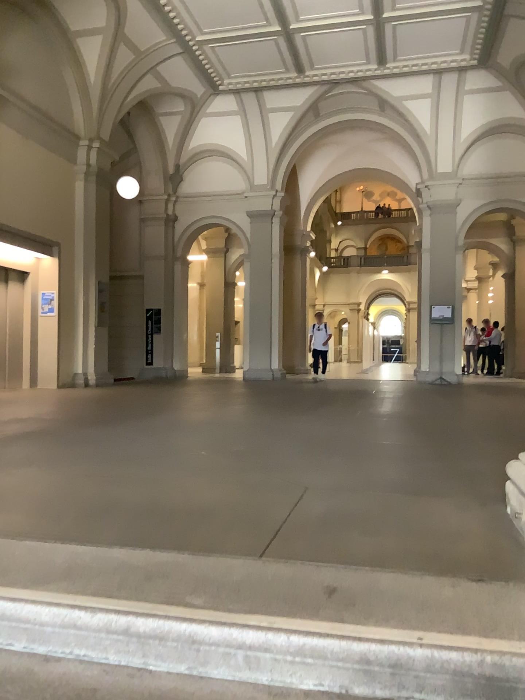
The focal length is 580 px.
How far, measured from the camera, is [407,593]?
62.1 inches

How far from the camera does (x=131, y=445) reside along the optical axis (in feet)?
13.2

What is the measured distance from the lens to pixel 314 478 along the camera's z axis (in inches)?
118

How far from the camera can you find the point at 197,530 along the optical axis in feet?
6.88

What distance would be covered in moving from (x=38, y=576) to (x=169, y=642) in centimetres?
45

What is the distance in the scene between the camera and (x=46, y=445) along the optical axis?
4012mm

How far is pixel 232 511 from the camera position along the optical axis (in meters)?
2.36

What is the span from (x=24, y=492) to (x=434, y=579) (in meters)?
1.86

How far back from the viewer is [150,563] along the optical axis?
1.78 metres

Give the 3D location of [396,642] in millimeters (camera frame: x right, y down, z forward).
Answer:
(308, 684, 1332)

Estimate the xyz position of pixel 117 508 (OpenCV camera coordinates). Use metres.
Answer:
(-0.59, 0.68, 2.38)

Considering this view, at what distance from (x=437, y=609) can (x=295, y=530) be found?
0.71m

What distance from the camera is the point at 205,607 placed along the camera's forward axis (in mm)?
1484

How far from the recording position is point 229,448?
12.9 ft

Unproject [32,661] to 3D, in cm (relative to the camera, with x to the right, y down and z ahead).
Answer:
(-58, 81, 148)

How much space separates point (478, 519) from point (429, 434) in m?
2.22

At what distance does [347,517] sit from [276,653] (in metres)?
0.96
